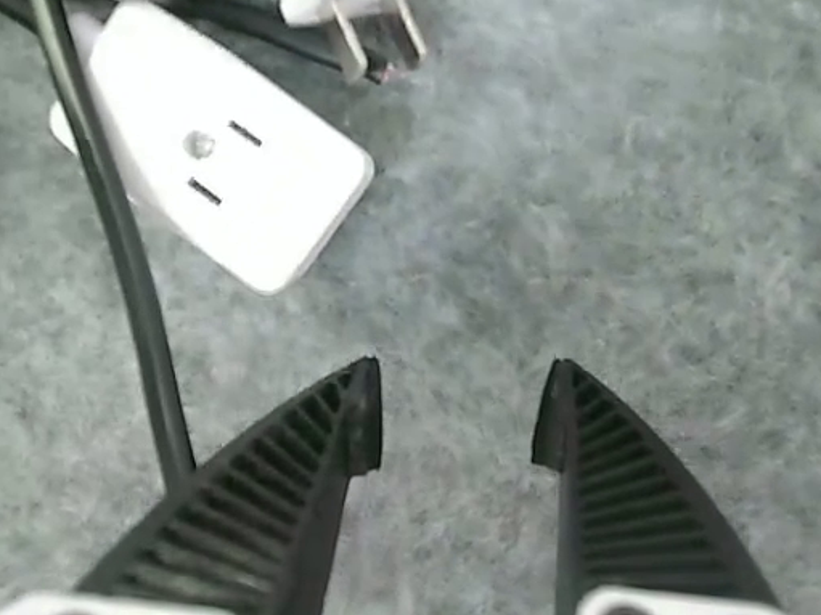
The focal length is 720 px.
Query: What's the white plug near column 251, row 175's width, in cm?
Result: 3.0 cm
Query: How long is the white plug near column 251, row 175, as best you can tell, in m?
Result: 0.050 m
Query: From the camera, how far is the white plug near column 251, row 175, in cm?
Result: 12.4 cm
